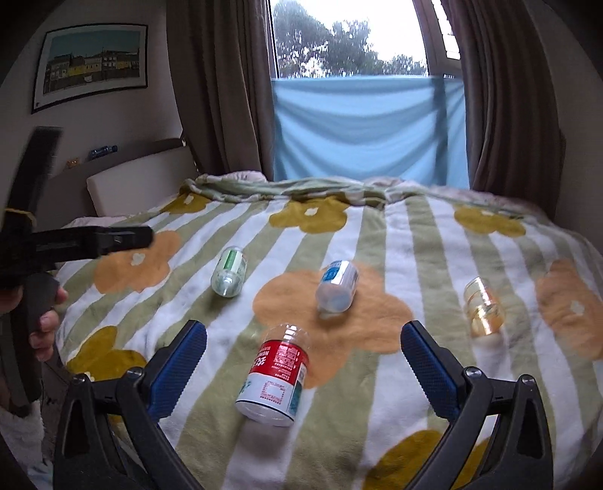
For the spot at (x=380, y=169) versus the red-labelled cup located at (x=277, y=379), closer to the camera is the red-labelled cup located at (x=277, y=379).
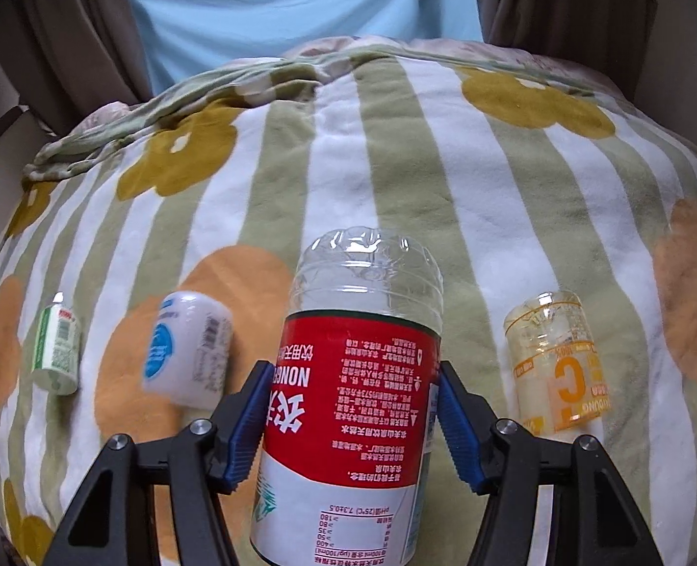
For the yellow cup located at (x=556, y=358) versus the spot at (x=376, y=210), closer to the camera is the yellow cup located at (x=556, y=358).
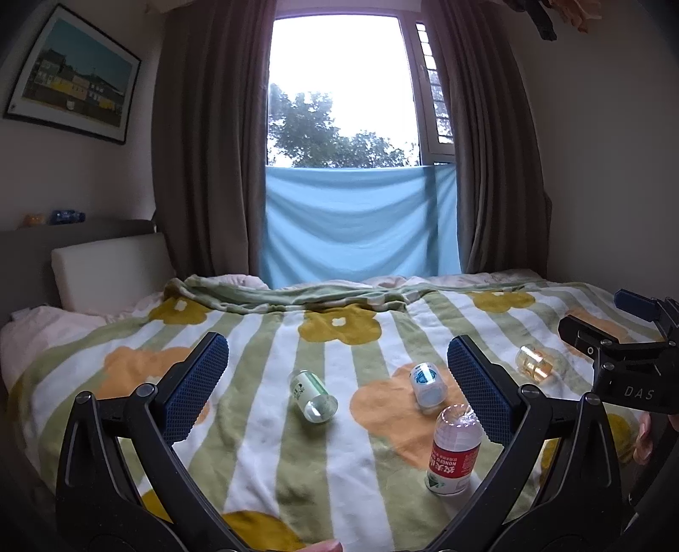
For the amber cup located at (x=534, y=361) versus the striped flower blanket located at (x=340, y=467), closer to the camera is the striped flower blanket.
